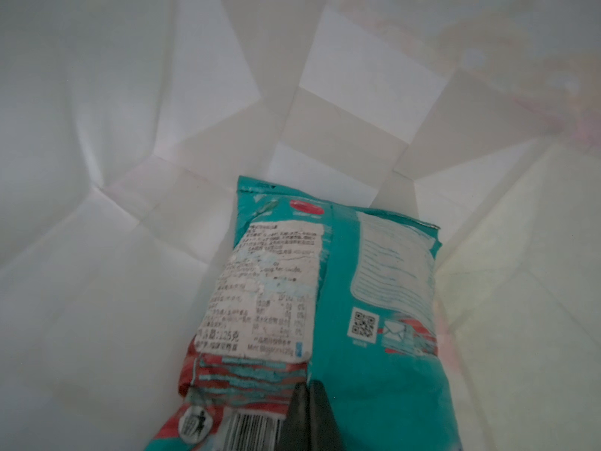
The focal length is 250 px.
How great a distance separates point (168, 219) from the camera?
14.4cm

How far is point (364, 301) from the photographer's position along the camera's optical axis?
121mm

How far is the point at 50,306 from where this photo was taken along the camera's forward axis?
105 mm

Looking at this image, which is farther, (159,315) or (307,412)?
(159,315)

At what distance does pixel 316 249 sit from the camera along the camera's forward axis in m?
0.130

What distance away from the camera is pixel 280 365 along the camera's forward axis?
3.77 inches

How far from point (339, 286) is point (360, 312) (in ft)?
0.050

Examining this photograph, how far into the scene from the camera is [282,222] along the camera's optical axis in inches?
5.72

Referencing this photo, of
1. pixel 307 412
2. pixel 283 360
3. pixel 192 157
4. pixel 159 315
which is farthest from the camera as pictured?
pixel 192 157

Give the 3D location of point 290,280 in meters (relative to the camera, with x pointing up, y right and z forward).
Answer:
(-0.025, -0.005, 0.119)

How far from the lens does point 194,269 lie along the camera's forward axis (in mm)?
135

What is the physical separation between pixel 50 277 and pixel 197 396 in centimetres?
8.1

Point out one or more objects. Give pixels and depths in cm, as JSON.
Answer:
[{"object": "teal packet", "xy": [346, 297], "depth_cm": 12.0}]

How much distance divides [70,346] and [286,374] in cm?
8.6

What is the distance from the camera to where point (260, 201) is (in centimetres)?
16.1

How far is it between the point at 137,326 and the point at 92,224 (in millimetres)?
54

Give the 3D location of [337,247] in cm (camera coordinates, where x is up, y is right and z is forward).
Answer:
(-1.2, 2.0, 13.5)

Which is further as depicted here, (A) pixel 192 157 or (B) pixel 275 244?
(A) pixel 192 157
